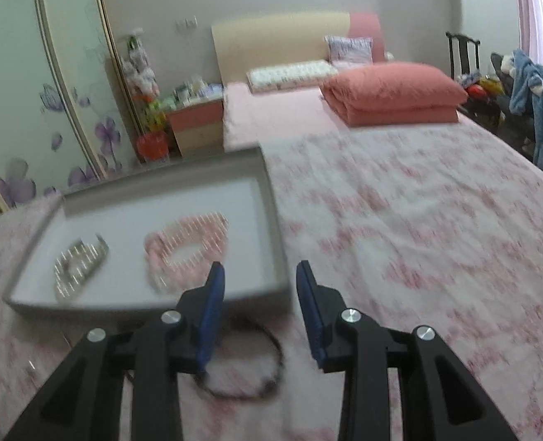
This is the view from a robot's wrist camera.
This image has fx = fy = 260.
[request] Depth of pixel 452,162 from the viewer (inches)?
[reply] 11.3
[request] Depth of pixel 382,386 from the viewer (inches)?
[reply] 2.0
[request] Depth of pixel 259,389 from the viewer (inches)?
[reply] 5.4
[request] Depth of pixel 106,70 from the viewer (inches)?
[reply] 57.5
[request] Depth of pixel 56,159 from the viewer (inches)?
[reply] 39.1
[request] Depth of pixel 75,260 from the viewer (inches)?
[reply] 8.9
